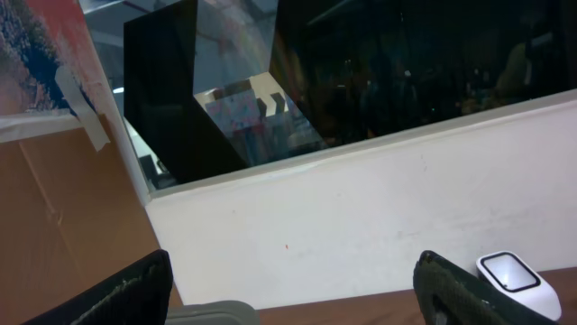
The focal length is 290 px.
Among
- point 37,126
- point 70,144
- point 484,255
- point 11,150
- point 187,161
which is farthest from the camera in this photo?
point 187,161

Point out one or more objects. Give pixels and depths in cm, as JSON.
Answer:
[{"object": "white barcode scanner", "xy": [516, 280], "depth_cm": 56.0}]

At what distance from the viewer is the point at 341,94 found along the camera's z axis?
0.690 m

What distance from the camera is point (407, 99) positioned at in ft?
2.192

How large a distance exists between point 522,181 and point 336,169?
1.308 feet

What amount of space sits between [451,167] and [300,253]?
41.0 cm

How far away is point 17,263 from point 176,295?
1.403ft

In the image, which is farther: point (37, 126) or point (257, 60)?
point (257, 60)

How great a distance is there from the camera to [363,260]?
72.5 centimetres

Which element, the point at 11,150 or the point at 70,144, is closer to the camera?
the point at 11,150

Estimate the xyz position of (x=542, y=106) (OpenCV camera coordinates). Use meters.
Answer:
(0.521, -0.118, 0.600)

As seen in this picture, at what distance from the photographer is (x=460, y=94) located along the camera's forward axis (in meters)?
0.648

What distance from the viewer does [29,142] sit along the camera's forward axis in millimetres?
540

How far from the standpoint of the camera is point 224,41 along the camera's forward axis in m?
0.705

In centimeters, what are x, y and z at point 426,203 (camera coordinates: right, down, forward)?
(31.2, 9.3, 66.9)

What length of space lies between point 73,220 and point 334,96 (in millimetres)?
616

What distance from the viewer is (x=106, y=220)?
0.663 metres

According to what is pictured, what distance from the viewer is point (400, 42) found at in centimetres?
64.4
